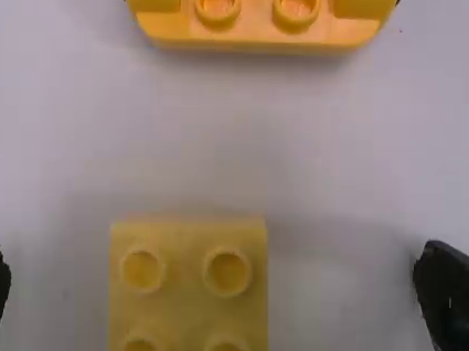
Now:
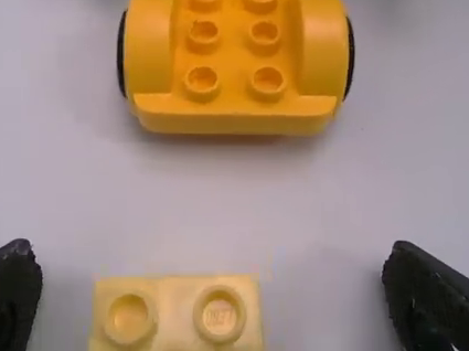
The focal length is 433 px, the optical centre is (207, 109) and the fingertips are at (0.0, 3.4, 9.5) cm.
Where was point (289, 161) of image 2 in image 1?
[316, 80]
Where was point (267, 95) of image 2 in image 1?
[296, 23]
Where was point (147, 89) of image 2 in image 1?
[150, 8]
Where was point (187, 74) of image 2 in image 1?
out of view
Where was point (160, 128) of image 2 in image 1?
[167, 45]
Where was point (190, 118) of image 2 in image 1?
[203, 43]
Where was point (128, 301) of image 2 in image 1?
[140, 256]
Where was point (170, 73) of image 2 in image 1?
out of view
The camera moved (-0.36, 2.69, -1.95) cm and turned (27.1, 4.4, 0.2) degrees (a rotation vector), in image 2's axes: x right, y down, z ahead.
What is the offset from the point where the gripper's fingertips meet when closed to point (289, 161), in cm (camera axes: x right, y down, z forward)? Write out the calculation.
In image 1: (316, 80)
Lens distortion: small
Without the rotation = (316, 80) rotated by (-27.1, -4.4, -0.2) degrees = (289, 294)
Parallax in y = 294 - 161 = 133 px
Pixels from centre = 294 - 109 = 185 px
Depth = (focal length * move down - pixels from centre * move ahead) / parallax = (433 * 2.69 - 185 * (-1.95)) / 133 = (1164.77 - (-360.75)) / 133 = 1525.52 / 133 = 11.5 cm
Right of the camera = (x - centre x) * depth / focal length = (289 - 207) * 11.5 / 433 = 2.2 cm
Down from the camera = (y - centre y) * depth / focal length = (161 - 109) * 11.5 / 433 = 1.4 cm
From the fingertips = (right, down, depth) - fingertips = (2.2, 1.4, 11.5) - (0.0, 3.4, 9.5) = (2.2, -2.0, 2.0) cm
Between the fingers? no
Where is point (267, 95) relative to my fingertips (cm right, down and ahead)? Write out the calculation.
In image 1: (296, 23)
Lens distortion: small
Without the rotation = (296, 23) rotated by (-27.1, -4.4, -0.2) degrees = (263, 232)
Parallax in y = 232 - 95 = 137 px
Pixels from centre = 232 - 109 = 123 px
Depth = (focal length * move down - pixels from centre * move ahead) / parallax = (433 * 2.69 - 123 * (-1.95)) / 137 = (1164.77 - (-239.85)) / 137 = 1404.62 / 137 = 10.3 cm
Right of the camera = (x - centre x) * depth / focal length = (267 - 207) * 10.3 / 433 = 1.4 cm
Down from the camera = (y - centre y) * depth / focal length = (95 - 109) * 10.3 / 433 = -0.3 cm
From the fingertips = (right, down, depth) - fingertips = (1.4, -0.3, 10.3) - (0.0, 3.4, 9.5) = (1.4, -3.7, 0.8) cm
Between the fingers? no
